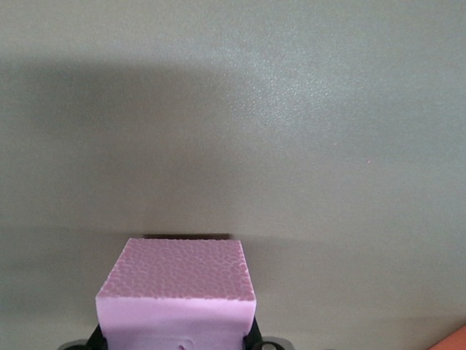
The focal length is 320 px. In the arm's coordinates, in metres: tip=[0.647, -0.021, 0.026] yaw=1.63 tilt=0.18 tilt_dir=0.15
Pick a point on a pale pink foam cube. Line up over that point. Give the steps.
Pale pink foam cube: pixel (176, 301)
Spot straight below the gripper: (180, 319)
Gap right in the picture: about 0.001 m
Gap up in the picture: about 0.036 m
Picture right, in the arm's axes = (cos(yaw), sin(yaw)) = (cos(1.63), sin(1.63)) = (-0.059, 0.998)
Picture up, in the arm's axes = (-sin(yaw), cos(yaw)) = (-0.998, -0.059)
Move = gap right * picture right + gap up * picture up = 0.001 * (-0.059, 0.998) + 0.036 * (-0.998, -0.059) = (-0.036, -0.001) m
Target = tip + move = (0.647, -0.021) + (-0.036, -0.001) = (0.611, -0.022) m
Length of the move = sqrt((-0.036)^2 + (-0.001)^2) = 0.036 m
Lined up before the move (within 0.02 m)? 0.036 >= 0.02, so no
